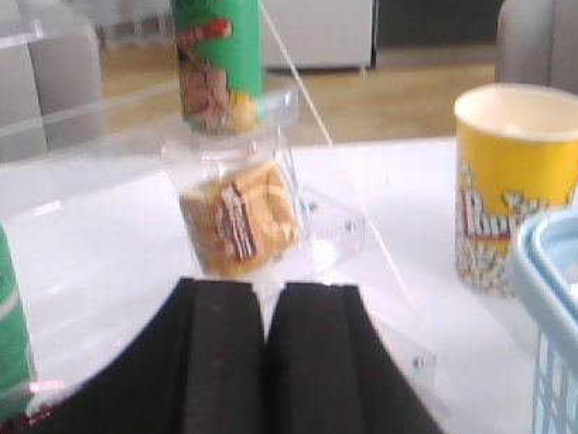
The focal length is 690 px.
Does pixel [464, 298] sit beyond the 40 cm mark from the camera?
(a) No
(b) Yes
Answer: (b) Yes
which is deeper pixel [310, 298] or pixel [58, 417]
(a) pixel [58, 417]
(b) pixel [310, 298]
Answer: (b) pixel [310, 298]
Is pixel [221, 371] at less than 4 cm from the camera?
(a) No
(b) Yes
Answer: (a) No
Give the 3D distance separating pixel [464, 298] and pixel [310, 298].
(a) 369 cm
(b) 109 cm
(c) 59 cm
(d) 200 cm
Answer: (c) 59 cm
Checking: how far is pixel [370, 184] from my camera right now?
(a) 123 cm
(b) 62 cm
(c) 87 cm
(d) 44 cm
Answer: (c) 87 cm
